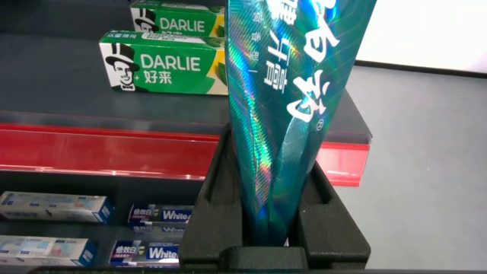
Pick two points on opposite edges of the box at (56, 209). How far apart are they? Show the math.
Physical size: about 5.9 cm
Opposite edges: (56, 220), (57, 194)
Size in the image = sqrt((57 - 56)^2 + (220 - 194)^2) = 26 px
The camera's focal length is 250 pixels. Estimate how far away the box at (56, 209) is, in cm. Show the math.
Depth = focal length * physical size / size in the image = 250 * 5.9 / 26 = 56.7 cm
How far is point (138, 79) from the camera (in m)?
0.241
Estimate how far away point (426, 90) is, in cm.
200.7
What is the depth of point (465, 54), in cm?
215.9
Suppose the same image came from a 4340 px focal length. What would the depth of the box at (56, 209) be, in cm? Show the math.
Depth = focal length * physical size / size in the image = 4340 * 5.9 / 26 = 984.8 cm
